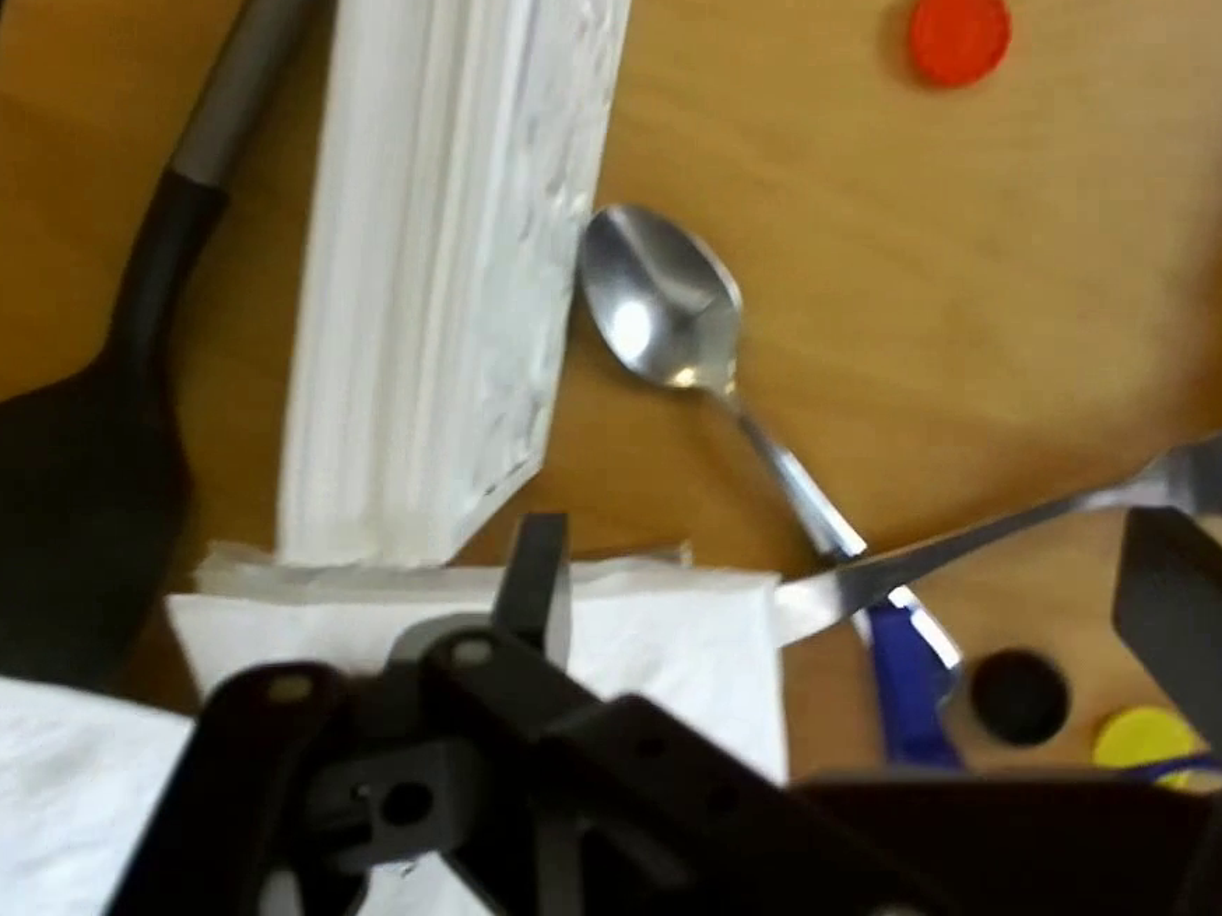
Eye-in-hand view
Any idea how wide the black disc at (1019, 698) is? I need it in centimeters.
Close to 3.2 cm.
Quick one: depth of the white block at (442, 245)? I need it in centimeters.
The depth is 17.0 cm.
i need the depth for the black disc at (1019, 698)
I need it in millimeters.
338 mm from the camera.
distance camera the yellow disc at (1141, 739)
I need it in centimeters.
The camera is 34.0 cm from the yellow disc at (1141, 739).
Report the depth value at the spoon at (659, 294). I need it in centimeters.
About 32.2 cm from the camera.
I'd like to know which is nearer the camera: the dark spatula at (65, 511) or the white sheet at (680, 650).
That's the white sheet.
